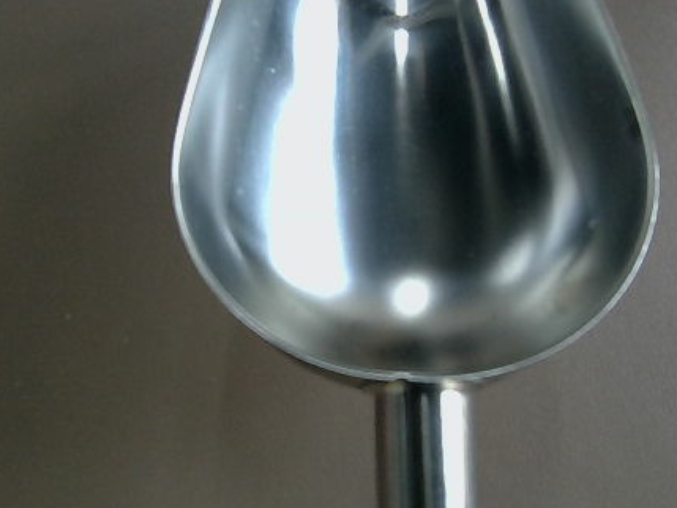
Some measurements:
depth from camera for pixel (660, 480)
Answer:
19.7 centimetres
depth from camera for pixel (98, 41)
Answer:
23.8 centimetres
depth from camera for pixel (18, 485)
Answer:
20.8 centimetres
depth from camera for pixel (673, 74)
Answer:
22.3 centimetres
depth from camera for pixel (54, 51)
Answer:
23.8 centimetres
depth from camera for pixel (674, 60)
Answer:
22.4 centimetres
